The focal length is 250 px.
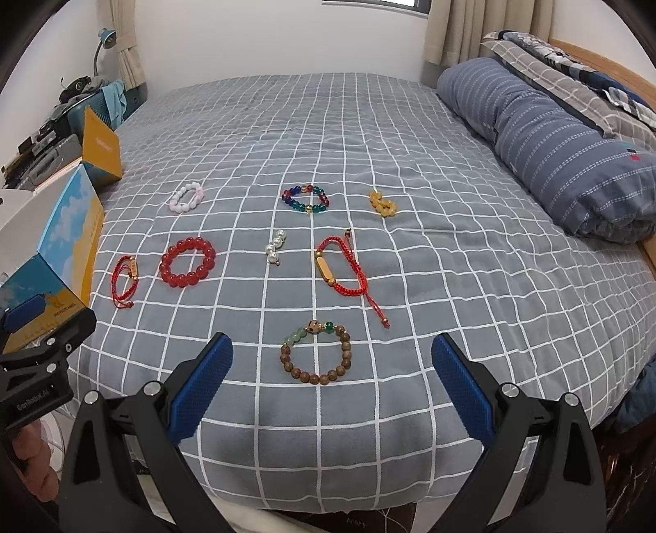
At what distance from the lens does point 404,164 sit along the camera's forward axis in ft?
1.491

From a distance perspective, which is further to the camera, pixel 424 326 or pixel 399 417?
pixel 424 326

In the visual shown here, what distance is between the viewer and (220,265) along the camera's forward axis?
0.267 meters

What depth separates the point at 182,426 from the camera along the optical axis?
56mm

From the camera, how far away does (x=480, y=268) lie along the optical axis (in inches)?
11.10

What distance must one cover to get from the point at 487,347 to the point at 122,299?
41.6cm

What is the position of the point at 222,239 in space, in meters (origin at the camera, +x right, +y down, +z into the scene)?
(-0.139, -0.035, 0.291)

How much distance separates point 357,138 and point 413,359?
511 mm

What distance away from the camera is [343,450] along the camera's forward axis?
15.9 centimetres

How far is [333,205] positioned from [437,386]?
0.260 meters

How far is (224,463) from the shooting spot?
14.1cm

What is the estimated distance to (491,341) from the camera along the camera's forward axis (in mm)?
218

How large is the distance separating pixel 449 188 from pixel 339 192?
201 millimetres

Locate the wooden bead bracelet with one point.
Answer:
(316,353)

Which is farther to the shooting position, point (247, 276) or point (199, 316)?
point (247, 276)

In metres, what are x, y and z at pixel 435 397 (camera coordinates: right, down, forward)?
(0.088, 0.113, 0.186)

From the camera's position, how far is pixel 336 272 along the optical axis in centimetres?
27.1
